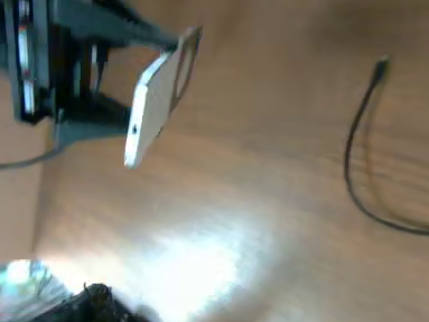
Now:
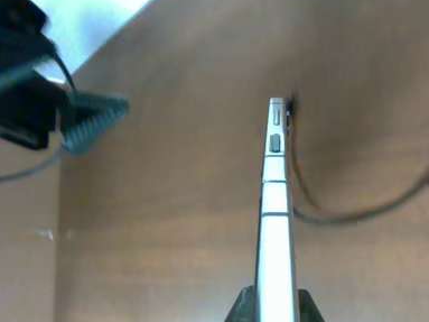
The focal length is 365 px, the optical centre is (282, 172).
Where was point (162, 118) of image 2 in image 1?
[205, 13]
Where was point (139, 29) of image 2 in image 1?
out of view
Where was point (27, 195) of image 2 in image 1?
hidden
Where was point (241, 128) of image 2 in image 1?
[305, 68]
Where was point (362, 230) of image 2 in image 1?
[421, 244]
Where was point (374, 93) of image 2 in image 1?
out of view
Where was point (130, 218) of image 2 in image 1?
hidden
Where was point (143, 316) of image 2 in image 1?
[142, 223]
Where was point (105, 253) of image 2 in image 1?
[108, 140]
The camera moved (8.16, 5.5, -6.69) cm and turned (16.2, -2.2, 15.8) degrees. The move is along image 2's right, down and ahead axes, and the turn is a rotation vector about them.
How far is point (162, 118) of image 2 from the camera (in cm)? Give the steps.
Match in image 1: (205, 13)
Lens distortion: small
Corrected for the turn = (205, 13) rotated by (-16.2, 2.2, -15.8) degrees = (200, 147)
Parallax in x = 200 - 162 = 38 px
Pixels from centre = 200 - 282 = -82 px
Depth = (focal length * move right - pixels from centre * move ahead) / parallax = (365 * 8.16 - (-82) * (-6.69)) / 38 = (2978.4 - 548.58) / 38 = 2429.82 / 38 = 63.9 cm
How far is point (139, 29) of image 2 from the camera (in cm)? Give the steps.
Match in image 1: out of view, so can't triangulate
Depth ≈ 73.8 cm
